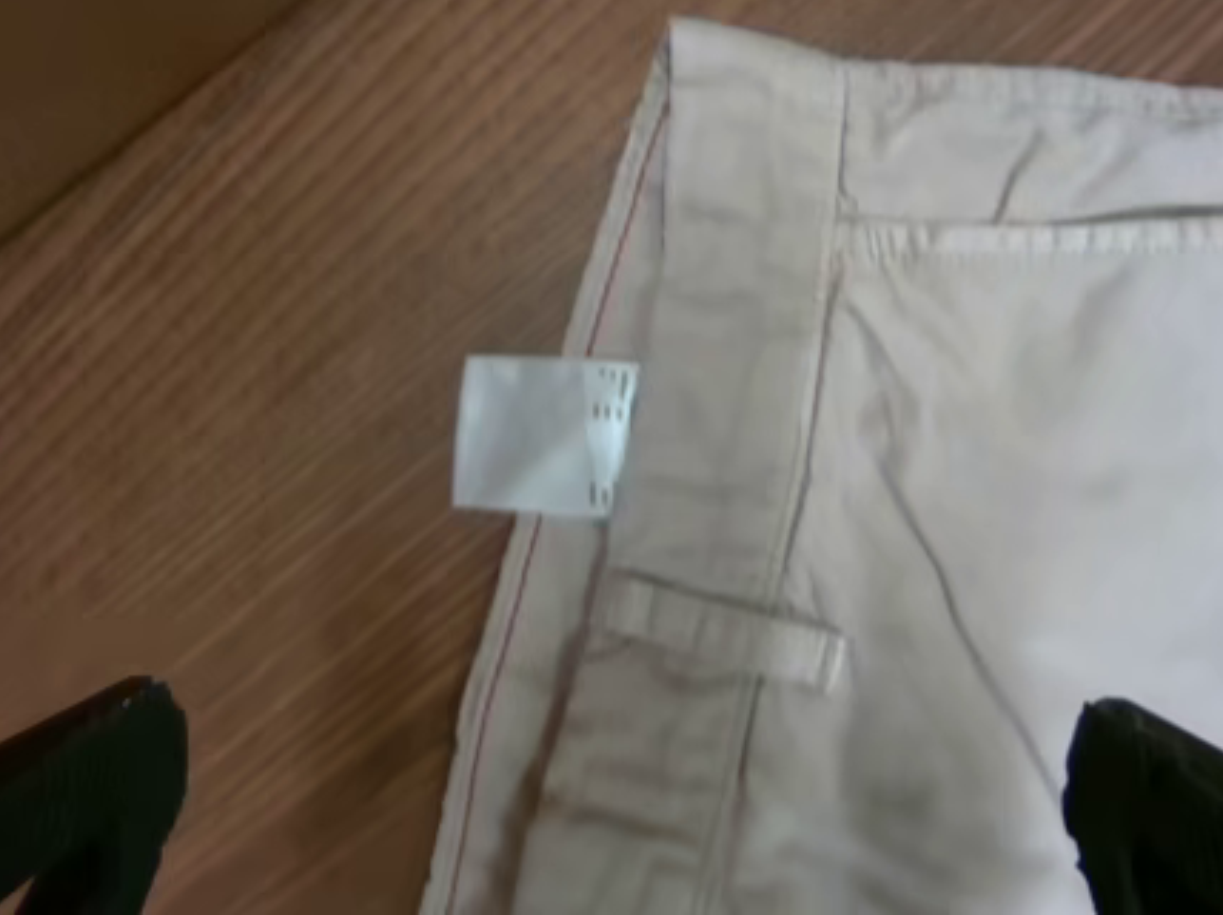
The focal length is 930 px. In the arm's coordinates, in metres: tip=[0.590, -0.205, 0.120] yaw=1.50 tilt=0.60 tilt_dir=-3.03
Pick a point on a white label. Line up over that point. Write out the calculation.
White label: pixel (545, 431)
Spot straight below the gripper: (691, 619)
Gap right in the picture: about -0.035 m
Gap up in the picture: about 0.044 m
Picture right, in the arm's axes = (cos(yaw), sin(yaw)) = (cos(1.50), sin(1.50)) = (0.071, 0.997)
Picture up, in the arm's axes = (-sin(yaw), cos(yaw)) = (-0.997, 0.071)
Move = gap right * picture right + gap up * picture up = -0.035 * (0.071, 0.997) + 0.044 * (-0.997, 0.071) = (-0.046, -0.032) m
New position = tip + move = (0.590, -0.205) + (-0.046, -0.032) = (0.544, -0.237) m
Distance to move = sqrt((-0.046)^2 + (-0.032)^2) = 0.056 m
Lined up before moving (within 0.02 m)? 0.056 >= 0.02, so no
